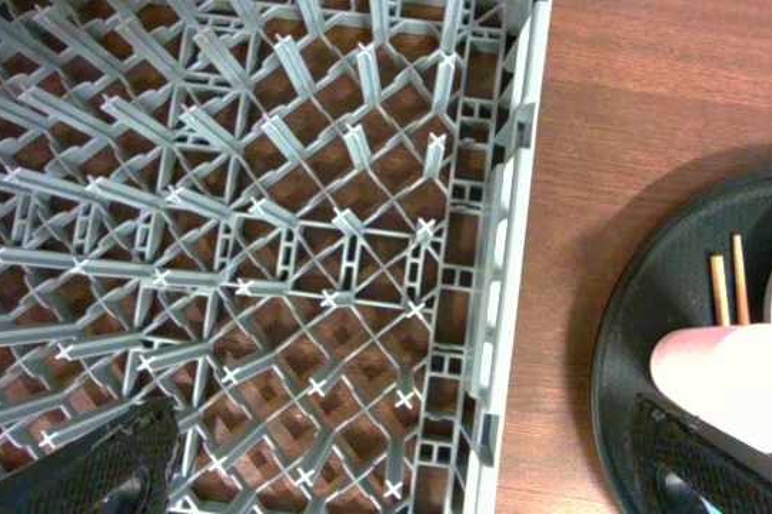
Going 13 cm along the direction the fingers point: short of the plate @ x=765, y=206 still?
Yes
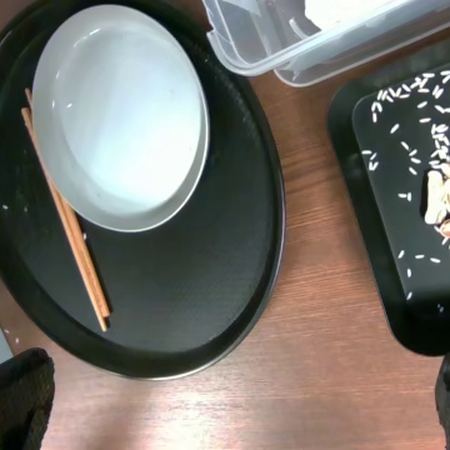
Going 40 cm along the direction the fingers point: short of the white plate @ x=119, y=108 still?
No
